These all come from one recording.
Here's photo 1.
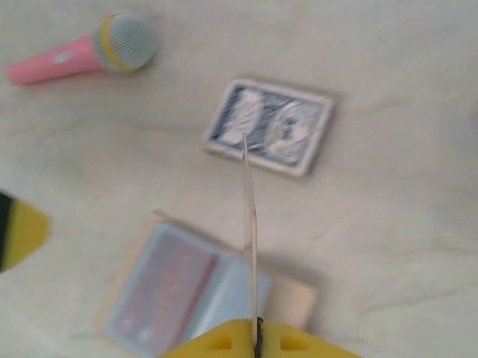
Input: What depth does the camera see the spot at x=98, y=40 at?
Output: around 0.388 meters
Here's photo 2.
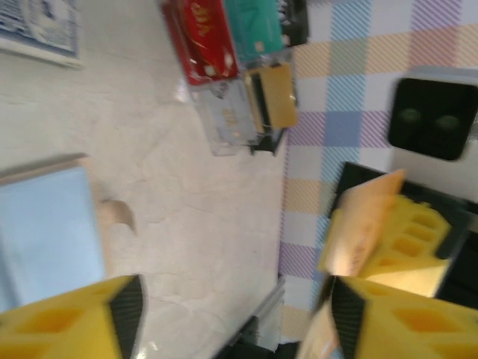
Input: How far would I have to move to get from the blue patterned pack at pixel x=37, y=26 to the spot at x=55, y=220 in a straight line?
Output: around 0.121 meters
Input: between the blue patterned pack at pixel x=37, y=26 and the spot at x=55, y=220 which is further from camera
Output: the spot at x=55, y=220
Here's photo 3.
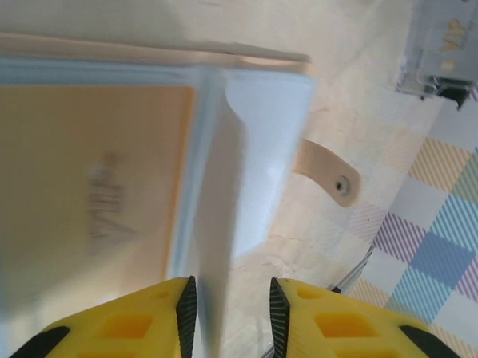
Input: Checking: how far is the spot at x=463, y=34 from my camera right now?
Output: around 0.244 meters
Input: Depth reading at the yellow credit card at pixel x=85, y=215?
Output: around 0.084 meters
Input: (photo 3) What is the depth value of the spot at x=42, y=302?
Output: around 0.086 meters
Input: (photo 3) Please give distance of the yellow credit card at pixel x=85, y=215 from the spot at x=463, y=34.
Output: around 0.295 meters
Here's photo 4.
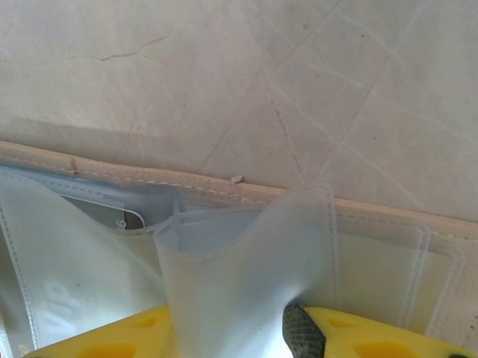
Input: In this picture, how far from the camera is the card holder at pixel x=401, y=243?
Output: around 0.076 meters
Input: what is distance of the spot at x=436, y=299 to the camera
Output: around 0.079 meters
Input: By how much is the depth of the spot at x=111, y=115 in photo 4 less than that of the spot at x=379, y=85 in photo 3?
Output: 0.167 meters
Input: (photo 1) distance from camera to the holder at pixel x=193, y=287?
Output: around 0.317 meters
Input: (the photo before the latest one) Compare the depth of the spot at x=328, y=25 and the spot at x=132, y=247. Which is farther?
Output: the spot at x=328, y=25
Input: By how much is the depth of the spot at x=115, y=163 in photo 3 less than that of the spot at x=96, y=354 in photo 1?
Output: 0.254 meters
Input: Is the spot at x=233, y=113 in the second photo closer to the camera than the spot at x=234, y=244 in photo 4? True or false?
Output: false
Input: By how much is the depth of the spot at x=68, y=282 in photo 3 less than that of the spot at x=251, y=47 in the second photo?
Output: 0.249 meters
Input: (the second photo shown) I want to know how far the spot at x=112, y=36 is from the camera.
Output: around 0.241 meters
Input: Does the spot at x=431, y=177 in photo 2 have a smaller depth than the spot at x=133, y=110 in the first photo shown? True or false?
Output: true
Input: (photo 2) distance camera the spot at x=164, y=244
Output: around 0.325 meters
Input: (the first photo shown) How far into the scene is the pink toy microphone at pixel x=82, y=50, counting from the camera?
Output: around 0.406 meters
